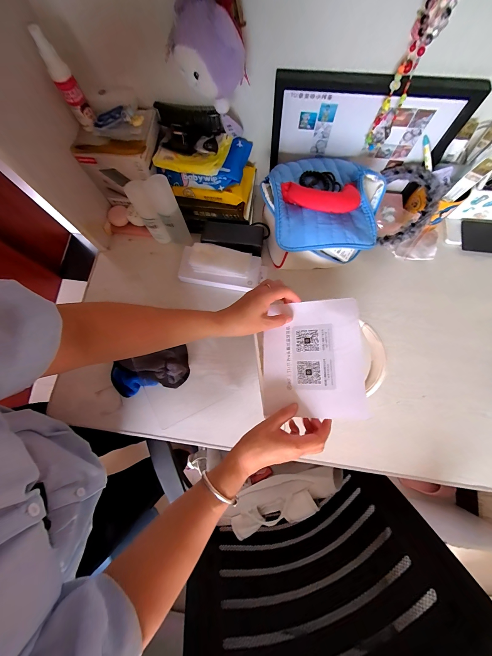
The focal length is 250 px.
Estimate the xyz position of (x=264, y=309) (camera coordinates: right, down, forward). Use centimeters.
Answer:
(2.8, -2.9, 38.2)

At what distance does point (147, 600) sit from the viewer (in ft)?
0.874

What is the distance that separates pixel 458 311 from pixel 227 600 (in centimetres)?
71.3

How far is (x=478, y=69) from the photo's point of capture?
358 mm

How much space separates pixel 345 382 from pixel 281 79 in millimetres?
481

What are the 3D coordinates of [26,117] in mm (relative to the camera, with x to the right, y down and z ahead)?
(-456, -437, 512)

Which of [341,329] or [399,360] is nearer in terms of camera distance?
[341,329]

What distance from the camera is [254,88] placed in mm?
440

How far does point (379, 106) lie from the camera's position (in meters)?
0.404

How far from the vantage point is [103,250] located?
573 millimetres

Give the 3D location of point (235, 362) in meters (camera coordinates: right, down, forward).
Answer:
(-0.022, 0.070, 0.504)

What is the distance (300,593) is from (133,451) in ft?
2.451

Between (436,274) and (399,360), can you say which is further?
(436,274)

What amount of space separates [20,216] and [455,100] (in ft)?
5.343

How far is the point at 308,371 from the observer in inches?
15.30

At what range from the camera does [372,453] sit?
0.446 meters

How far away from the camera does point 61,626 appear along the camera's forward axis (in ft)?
0.711

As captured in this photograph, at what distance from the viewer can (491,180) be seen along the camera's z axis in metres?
0.478

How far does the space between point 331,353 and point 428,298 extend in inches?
11.99

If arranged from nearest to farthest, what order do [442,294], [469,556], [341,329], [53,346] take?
[53,346] < [341,329] < [442,294] < [469,556]

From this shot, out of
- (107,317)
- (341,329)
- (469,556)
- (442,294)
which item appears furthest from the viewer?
(469,556)

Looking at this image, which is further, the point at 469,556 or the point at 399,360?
the point at 469,556

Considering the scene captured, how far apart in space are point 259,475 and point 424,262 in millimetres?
654
